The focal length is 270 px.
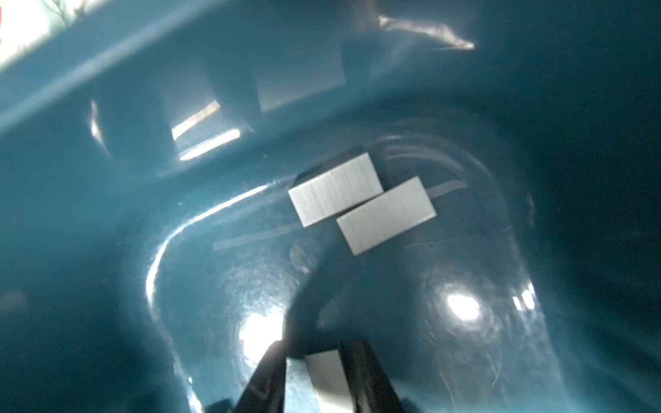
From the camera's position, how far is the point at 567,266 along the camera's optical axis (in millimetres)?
78

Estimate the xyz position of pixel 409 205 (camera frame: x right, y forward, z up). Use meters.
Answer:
(0.023, 0.081, 0.000)

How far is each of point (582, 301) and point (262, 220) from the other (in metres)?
0.096

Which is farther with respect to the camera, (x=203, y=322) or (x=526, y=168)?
(x=203, y=322)

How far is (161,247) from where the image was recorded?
3.62 inches

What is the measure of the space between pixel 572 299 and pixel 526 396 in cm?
3.5

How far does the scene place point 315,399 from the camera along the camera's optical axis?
99 millimetres

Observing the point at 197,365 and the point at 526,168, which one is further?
the point at 197,365

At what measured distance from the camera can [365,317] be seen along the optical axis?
3.63 inches

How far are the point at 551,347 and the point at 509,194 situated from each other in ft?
0.155

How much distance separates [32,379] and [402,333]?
0.105m

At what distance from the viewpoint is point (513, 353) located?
0.089 meters

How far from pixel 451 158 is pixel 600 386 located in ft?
0.249

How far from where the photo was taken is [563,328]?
0.084 m

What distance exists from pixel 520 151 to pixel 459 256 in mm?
32

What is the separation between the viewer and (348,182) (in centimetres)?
8.1

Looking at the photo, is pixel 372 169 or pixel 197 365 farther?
pixel 197 365

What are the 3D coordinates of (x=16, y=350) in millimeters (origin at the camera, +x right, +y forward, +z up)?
(-79, 65, -34)

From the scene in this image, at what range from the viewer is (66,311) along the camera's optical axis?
7.5cm

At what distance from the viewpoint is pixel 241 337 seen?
9.7cm

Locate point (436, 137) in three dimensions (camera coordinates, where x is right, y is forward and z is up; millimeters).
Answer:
(30, 78, 19)
